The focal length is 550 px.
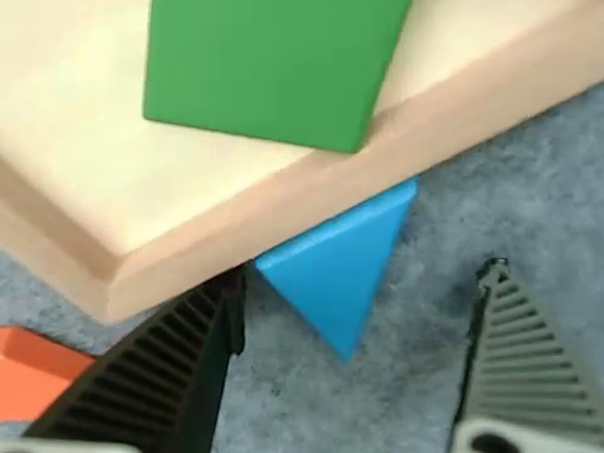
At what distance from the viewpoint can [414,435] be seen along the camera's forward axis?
6.24 inches

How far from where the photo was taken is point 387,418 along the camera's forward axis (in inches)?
6.01

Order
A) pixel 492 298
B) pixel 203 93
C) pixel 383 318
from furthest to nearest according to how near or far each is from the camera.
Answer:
pixel 383 318 > pixel 492 298 > pixel 203 93

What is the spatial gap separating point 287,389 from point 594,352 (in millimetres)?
77

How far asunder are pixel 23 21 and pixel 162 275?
5.0cm

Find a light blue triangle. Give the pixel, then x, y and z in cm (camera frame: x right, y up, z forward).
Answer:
(335,263), at (0.6, -0.7, 10.7)

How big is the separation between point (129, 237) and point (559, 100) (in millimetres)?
81

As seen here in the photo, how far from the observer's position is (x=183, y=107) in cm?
8.5

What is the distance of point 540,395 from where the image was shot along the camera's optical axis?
8.4cm

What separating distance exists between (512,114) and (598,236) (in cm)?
4.4

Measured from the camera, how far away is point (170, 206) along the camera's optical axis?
0.105 m

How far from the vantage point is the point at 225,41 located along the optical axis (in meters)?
0.079

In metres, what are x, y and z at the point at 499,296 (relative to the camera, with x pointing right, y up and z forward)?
(0.036, -0.013, 0.106)

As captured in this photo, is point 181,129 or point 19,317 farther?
point 19,317

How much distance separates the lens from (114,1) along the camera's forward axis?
81mm

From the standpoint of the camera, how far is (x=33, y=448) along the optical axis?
72 mm

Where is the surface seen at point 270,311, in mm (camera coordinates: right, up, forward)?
(-7, -19, 126)
